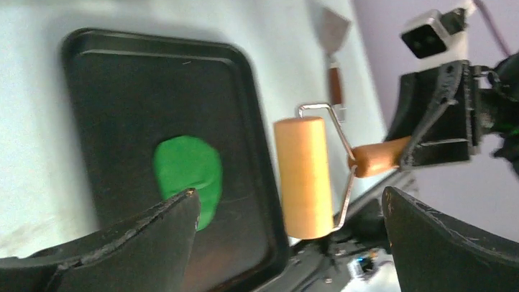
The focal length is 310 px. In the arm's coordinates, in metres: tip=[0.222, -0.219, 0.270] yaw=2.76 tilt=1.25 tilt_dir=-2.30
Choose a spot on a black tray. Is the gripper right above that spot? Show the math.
Black tray: at (159, 88)
Spot straight below the gripper: (119, 211)
Offset right in the image ≈ 0.028 m
Offset up in the image ≈ 0.150 m
Image right, in the arm's axes = (cos(yaw), sin(yaw)) = (cos(2.76), sin(2.76)) = (-0.928, 0.372)
Image up, in the arm's axes = (-sin(yaw), cos(yaw)) = (-0.372, -0.928)
Move = offset right · image right + offset up · image up = 0.028 · (-0.928, 0.372) + 0.150 · (-0.372, -0.928) = (-0.082, -0.129) m
Target = tip + move = (0.222, -0.219) + (-0.082, -0.129) = (0.140, -0.348) m
Length of the move = √((-0.082)² + (-0.129)²) = 0.153 m
Lined up (within 0.02 m)? 0.153 ≥ 0.02, so no
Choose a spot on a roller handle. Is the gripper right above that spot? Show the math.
Roller handle: at (377, 156)
Spot straight below the gripper: (119, 211)
Offset right in the image ≈ 0.131 m
Offset up in the image ≈ 0.043 m
Image right, in the arm's axes = (cos(yaw), sin(yaw)) = (cos(2.76), sin(2.76)) = (-0.928, 0.372)
Image up, in the arm's axes = (-sin(yaw), cos(yaw)) = (-0.372, -0.928)
Move = offset right · image right + offset up · image up = 0.131 · (-0.928, 0.372) + 0.043 · (-0.372, -0.928) = (-0.138, 0.009) m
Target = tip + move = (0.222, -0.219) + (-0.138, 0.009) = (0.084, -0.210) m
Length of the move = √((-0.138)² + 0.009²) = 0.138 m
Lined up (within 0.02 m)? 0.138 ≥ 0.02, so no
